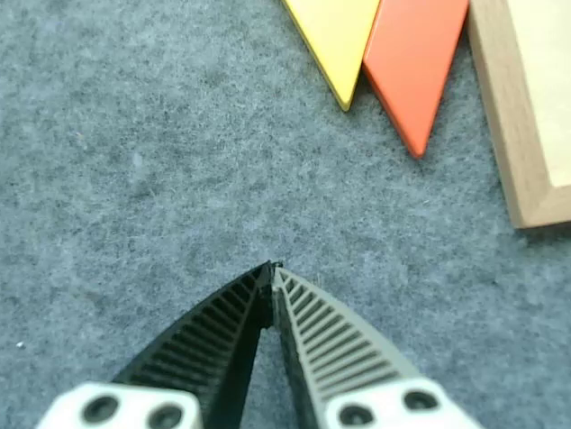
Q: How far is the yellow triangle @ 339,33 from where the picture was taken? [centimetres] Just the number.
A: 12.5
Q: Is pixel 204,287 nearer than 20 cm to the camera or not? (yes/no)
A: yes
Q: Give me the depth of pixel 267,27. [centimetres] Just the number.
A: 13.9
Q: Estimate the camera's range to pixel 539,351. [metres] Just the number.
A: 0.121
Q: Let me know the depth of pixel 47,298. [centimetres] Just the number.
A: 14.5
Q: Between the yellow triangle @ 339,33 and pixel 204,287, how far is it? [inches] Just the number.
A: 3.6
